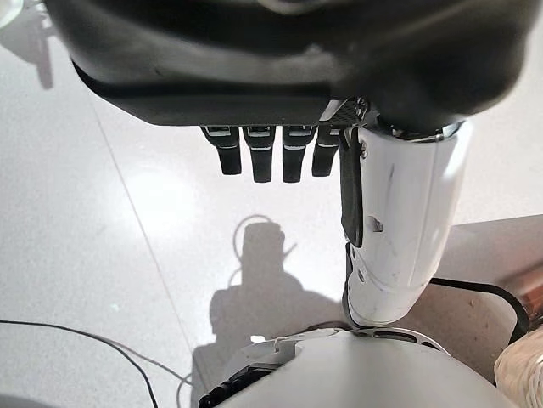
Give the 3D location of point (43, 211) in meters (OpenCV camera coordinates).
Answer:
(-0.501, 0.025, 0.591)

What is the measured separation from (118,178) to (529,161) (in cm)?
99.2

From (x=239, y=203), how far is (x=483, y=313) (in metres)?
0.573

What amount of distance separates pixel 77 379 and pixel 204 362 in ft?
0.778

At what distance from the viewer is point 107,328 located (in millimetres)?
542

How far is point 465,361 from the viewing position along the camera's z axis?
1.835 ft

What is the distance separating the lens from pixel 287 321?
1.853ft

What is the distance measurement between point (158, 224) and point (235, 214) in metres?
0.166

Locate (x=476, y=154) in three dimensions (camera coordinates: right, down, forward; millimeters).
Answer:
(489, -112, 685)

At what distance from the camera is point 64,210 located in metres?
0.595

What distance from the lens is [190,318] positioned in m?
0.555

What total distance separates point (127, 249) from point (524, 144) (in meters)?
0.982

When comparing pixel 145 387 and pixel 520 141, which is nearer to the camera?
pixel 145 387

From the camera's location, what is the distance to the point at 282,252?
0.603m

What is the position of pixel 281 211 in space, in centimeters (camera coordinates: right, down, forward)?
(0.6, 2.7, 62.9)

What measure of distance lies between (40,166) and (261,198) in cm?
49.4

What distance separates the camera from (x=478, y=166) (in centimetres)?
67.9

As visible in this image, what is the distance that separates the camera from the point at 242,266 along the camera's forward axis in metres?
0.589

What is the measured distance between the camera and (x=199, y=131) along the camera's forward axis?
0.670m
